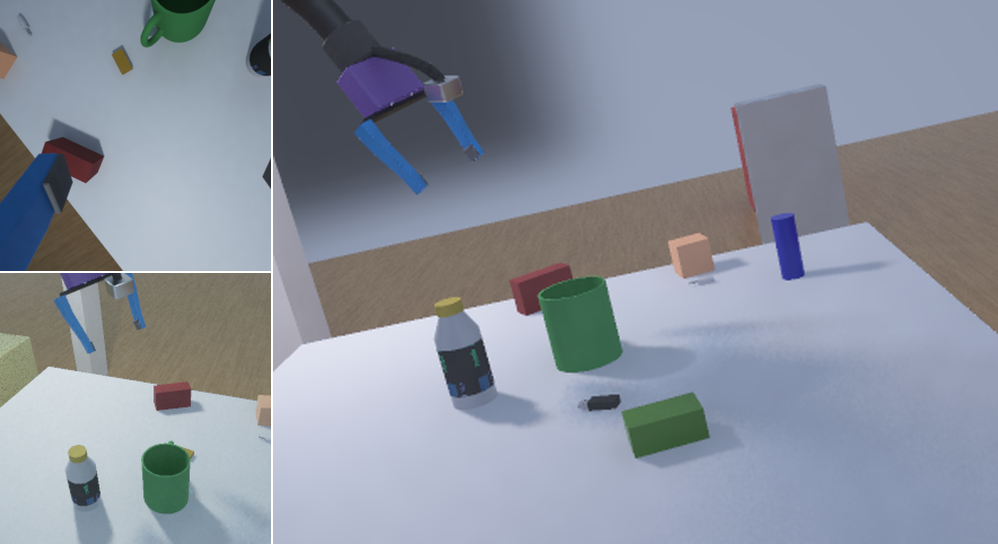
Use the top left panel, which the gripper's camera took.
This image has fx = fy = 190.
Question: Taking depth into account, what's the distance between the block at (122, 61) and the mug at (176, 22) (centimetres)? A rough figure will do.
Answer: 11 centimetres

Question: Please report the distance between the lens and the plug at (23, 24). Answer in centimetres. A rough figure will do.
Answer: 33 centimetres

Question: Report the depth value at the block at (122, 61). Answer in centimetres. A rough figure will do.
Answer: 31 centimetres

